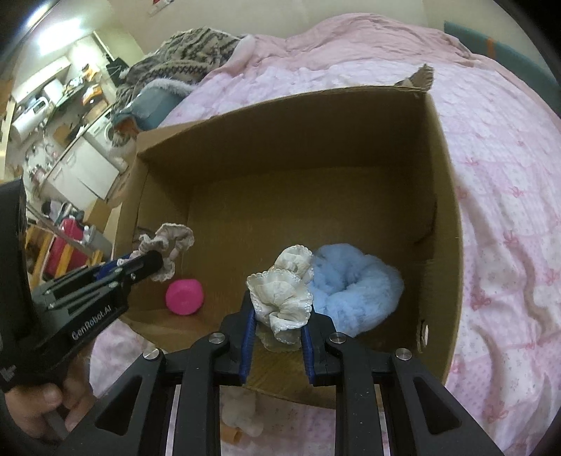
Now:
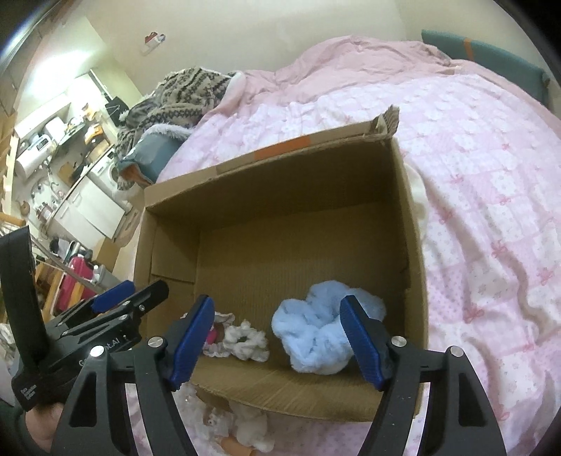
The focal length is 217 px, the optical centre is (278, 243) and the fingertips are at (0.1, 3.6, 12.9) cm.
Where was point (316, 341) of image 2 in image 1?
[328, 310]
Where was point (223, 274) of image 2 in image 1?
[216, 229]
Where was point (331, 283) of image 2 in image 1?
[344, 246]
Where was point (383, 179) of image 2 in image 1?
[407, 137]
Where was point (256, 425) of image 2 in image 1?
[243, 404]
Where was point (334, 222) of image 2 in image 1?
[346, 182]
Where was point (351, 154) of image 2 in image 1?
[378, 104]
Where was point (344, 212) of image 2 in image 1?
[357, 171]
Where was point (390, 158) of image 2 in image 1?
[422, 113]
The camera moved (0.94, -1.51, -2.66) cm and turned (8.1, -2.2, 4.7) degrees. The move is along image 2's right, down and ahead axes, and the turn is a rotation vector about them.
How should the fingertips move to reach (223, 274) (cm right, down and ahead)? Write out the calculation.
Match in image 1: (216, 229)
Lens distortion: small
With the camera's turn undone = (216, 229) rotated by (-8.1, 2.2, -4.7) degrees = (225, 264)
Shift in y = 264 − 274 = -10 px
Pixels from centre = 264 − 243 = 21 px
Depth = (focal length × move down − pixels from centre × move ahead) / shift = (217 × (-1.51) − 21 × (-2.66)) / (-10) = (-327.67 − (-55.86)) / (-10) = -271.81 / (-10) = 27.2 cm
Right of the camera ≈ -7.2 cm
Down from the camera ≈ 4.0 cm
From the fingertips = (right, down, depth) − fingertips = (-7.2, 4.0, 27.2) − (0.1, 3.6, 12.9) = (-7.3, 0.4, 14.3) cm
If I closed now, would that point be between the fingertips? no
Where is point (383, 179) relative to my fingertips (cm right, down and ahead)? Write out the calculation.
Match in image 1: (407, 137)
Lens distortion: too large to triangulate
Depth by eye ≈ 16.9 cm
Right of the camera ≈ 9.2 cm
Down from the camera ≈ -5.7 cm
From the fingertips = (right, down, depth) − fingertips = (9.2, -5.7, 16.9) − (0.1, 3.6, 12.9) = (9.1, -9.3, 4.0) cm
If I closed now, would that point be between the fingertips? no
